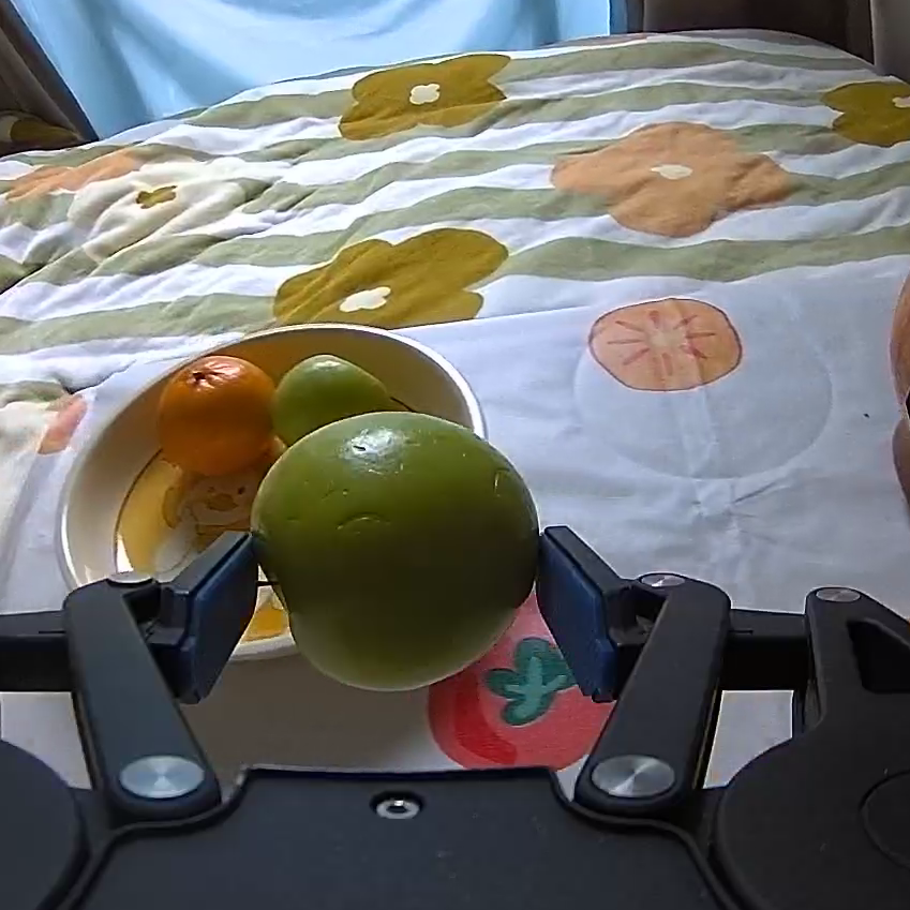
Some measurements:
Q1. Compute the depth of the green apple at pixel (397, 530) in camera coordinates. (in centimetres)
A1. 12.6 centimetres

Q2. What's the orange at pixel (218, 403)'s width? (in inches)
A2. 2.2 inches

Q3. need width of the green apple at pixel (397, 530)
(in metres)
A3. 0.046 metres

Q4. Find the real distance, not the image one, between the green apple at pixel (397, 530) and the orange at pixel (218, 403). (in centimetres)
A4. 25.1 centimetres

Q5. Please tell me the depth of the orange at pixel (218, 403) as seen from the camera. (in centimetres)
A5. 36.3 centimetres

